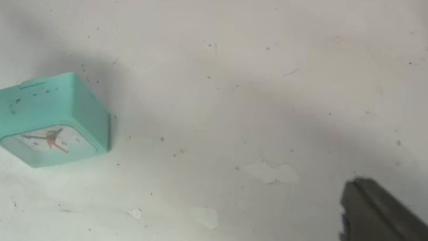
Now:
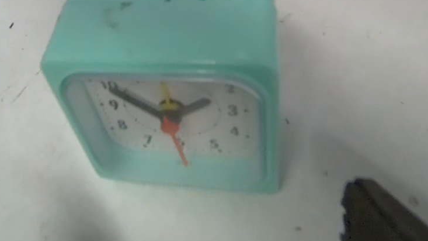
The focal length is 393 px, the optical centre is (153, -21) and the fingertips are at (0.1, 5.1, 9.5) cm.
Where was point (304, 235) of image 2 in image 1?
[120, 166]
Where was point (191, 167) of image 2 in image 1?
[70, 152]
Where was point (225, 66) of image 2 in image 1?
[57, 122]
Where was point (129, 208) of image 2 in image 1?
[49, 177]
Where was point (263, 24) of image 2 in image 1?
[70, 99]
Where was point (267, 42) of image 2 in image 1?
[73, 107]
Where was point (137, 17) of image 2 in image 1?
[23, 105]
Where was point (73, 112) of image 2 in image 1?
[9, 149]
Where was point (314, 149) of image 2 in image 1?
[126, 127]
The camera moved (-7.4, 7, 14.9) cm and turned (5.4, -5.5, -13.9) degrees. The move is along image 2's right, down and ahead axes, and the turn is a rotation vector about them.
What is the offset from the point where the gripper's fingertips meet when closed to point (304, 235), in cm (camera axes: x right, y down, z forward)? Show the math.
In image 1: (120, 166)
Lens distortion: small
Corrected for the turn = (120, 166) rotated by (-5.4, 5.5, 13.9) degrees = (106, 202)
Parallax in x = 106 − 304 = -198 px
Pixels from centre = 106 − 153 = -47 px
Depth = (focal length × move right − pixels from centre × move ahead) ÷ parallax = (393 × (-7.4) − (-47) × 14.9) ÷ (-198) = (-2908.2 − (-700.3)) ÷ (-198) = -2207.9 ÷ (-198) = 11.2 cm
Right of the camera ≈ 4.3 cm
Down from the camera ≈ 6.8 cm
Offset = (right, down, depth) − fingertips = (4.3, 6.8, 11.2) − (0.1, 5.1, 9.5) = (4.2, 1.7, 1.7) cm
Between the fingers? no
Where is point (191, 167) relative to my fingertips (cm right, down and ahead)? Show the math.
In image 1: (70, 152)
Lens distortion: small
Corrected for the turn = (70, 152) rotated by (-5.4, 5.5, 13.9) degrees = (61, 172)
Parallax in x = 61 − 191 = -130 px
Pixels from centre = 61 − 153 = -92 px
Depth = (focal length × move right − pixels from centre × move ahead) ÷ parallax = (393 × (-7.4) − (-92) × 14.9) ÷ (-130) = (-2908.2 − (-1370.8)) ÷ (-130) = -1537.4 ÷ (-130) = 11.8 cm
Right of the camera ≈ 1.2 cm
Down from the camera ≈ 5.3 cm
Offset = (right, down, depth) − fingertips = (1.2, 5.3, 11.8) − (0.1, 5.1, 9.5) = (1.1, 0.2, 2.3) cm
Between the fingers? no
